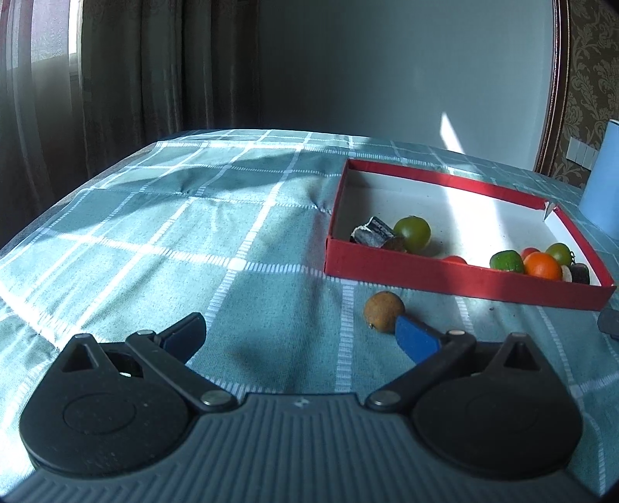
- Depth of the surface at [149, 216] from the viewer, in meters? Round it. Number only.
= 0.28
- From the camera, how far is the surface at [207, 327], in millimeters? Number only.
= 170
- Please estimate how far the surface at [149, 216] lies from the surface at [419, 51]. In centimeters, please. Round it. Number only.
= 108
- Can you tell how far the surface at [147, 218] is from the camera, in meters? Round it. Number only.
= 0.27
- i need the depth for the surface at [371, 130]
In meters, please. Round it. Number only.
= 1.08
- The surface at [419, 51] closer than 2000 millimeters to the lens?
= Yes
